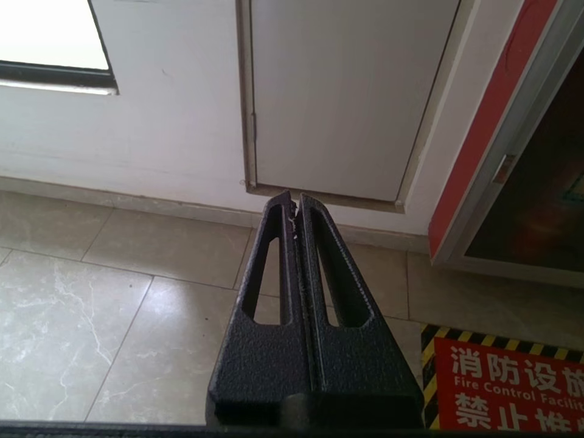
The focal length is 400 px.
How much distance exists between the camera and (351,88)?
1.138 metres

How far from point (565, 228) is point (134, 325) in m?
1.289

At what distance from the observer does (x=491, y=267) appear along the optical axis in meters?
1.248

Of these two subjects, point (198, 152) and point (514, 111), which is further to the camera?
point (198, 152)

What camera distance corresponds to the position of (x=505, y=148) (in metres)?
0.959

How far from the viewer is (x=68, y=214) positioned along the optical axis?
151.9cm

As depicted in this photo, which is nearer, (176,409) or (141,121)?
(176,409)

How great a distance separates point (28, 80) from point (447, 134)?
1328 millimetres

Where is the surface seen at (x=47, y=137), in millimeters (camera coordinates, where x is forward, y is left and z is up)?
(1372, 899, 301)

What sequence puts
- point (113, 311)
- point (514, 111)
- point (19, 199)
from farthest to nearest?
point (19, 199), point (113, 311), point (514, 111)

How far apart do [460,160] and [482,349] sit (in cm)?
58.9

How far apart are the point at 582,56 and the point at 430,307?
0.820 metres

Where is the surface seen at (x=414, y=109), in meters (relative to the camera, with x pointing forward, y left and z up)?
(1.160, -0.347, 0.312)

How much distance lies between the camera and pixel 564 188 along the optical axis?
1.019 meters

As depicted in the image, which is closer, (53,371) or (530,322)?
(53,371)

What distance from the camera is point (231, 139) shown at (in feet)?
4.195

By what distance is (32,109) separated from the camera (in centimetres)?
129.2

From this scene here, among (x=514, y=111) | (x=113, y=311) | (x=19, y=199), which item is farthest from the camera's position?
(x=19, y=199)

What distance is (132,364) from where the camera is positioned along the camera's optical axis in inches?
45.33

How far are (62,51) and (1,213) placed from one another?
0.747 meters

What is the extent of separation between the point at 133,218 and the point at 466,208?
3.880 feet

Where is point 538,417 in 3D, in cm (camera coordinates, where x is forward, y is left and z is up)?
(112.9, -68.0, -55.1)

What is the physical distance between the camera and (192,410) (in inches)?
42.52
